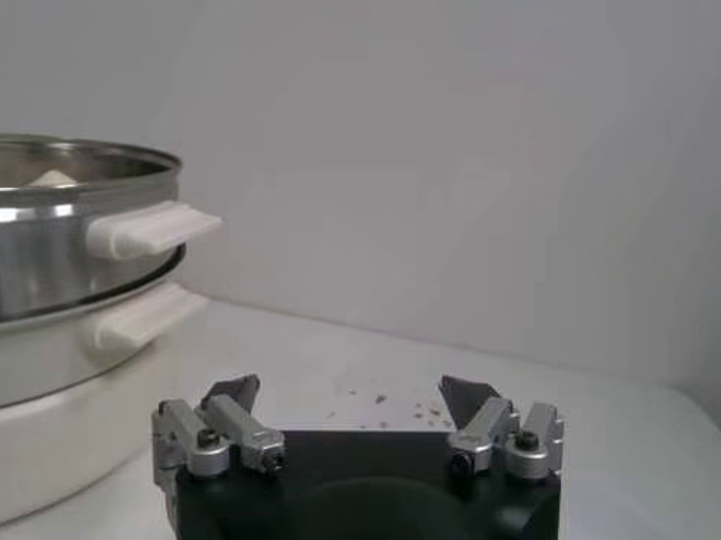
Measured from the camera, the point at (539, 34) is 19.5 inches away.
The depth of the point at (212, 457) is 5.4 inches.
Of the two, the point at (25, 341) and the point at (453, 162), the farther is the point at (453, 162).
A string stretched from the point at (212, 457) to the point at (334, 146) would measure 18.9 inches.
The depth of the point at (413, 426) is 17.8 inches.
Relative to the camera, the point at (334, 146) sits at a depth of 22.5 inches.
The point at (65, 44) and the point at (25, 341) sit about 20.6 inches from each other.
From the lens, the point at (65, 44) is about 23.9 inches away.
